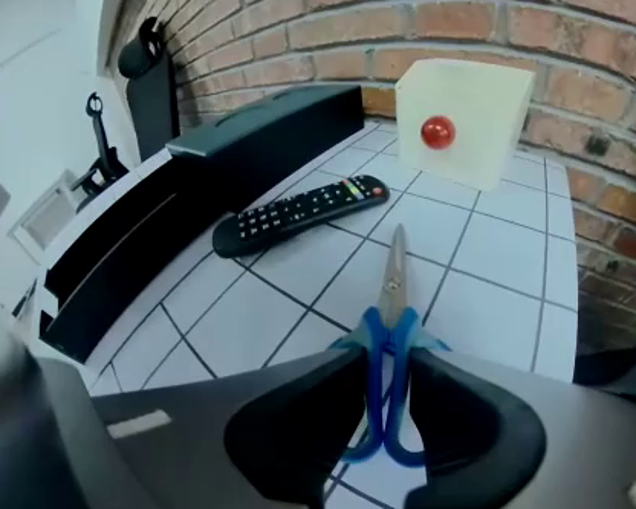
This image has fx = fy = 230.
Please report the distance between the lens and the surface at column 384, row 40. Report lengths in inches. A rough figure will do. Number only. 9
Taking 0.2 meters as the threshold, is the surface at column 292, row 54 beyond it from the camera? yes
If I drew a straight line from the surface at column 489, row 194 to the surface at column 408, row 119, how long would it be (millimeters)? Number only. 108
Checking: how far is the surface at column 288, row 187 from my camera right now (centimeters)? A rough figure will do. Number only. 25
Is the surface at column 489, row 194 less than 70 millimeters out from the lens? no
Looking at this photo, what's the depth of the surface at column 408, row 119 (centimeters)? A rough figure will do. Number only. 19
